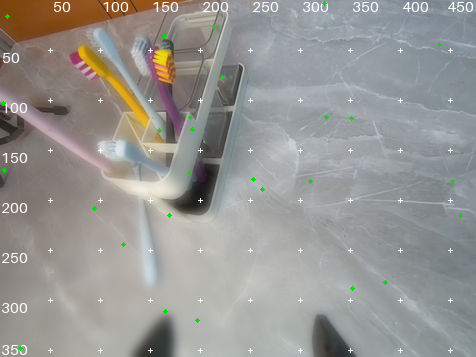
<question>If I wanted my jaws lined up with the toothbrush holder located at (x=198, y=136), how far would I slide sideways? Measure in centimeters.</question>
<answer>left 4.7</answer>
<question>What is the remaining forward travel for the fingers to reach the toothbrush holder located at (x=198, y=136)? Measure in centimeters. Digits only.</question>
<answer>18.7</answer>
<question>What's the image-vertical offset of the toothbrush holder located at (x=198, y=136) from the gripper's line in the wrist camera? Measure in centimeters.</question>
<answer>up 1.1</answer>
